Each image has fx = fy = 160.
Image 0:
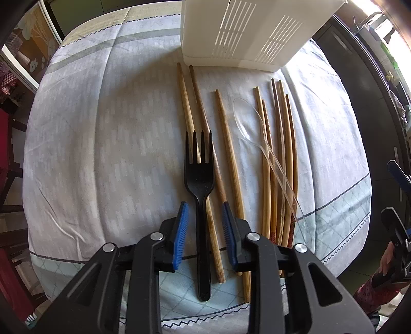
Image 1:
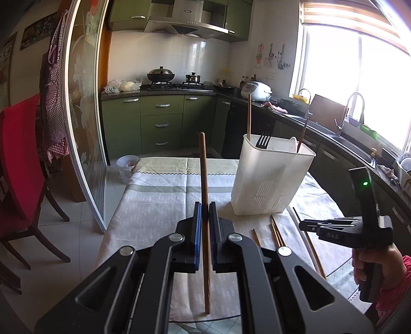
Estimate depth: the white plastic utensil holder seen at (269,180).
26.6 centimetres
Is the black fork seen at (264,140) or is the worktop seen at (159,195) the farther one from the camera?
the worktop
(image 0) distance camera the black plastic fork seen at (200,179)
13.0 centimetres
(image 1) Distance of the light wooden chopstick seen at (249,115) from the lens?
26.8 centimetres
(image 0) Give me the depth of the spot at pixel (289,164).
15.4 centimetres
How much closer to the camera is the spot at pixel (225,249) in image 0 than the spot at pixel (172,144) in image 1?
169.7 centimetres
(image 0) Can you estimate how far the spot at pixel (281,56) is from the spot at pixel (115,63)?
20.6 centimetres
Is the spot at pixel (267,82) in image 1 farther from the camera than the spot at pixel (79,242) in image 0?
yes
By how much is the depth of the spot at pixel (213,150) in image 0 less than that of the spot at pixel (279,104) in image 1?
122.3 centimetres
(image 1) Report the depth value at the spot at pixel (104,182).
128.4 centimetres
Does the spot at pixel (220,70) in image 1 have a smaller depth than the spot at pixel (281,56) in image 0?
no
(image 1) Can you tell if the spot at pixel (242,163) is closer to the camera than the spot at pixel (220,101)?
yes
